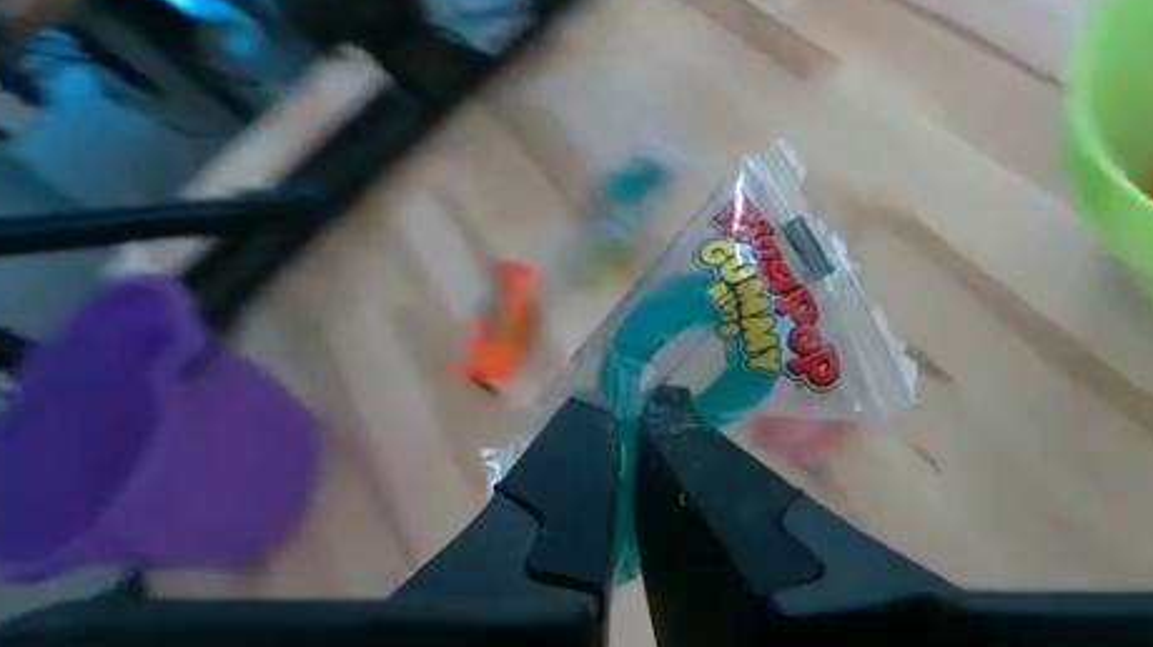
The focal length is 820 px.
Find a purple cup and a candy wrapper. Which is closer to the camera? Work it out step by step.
Purple cup: pixel (179, 475), depth ≈ 39.4 cm
Candy wrapper: pixel (748, 324), depth ≈ 10.0 cm
Depths: 10.0 < 39.4
Closer to the camera: candy wrapper
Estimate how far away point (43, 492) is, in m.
0.45
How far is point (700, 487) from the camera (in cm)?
7.5
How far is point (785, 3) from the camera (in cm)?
49.2
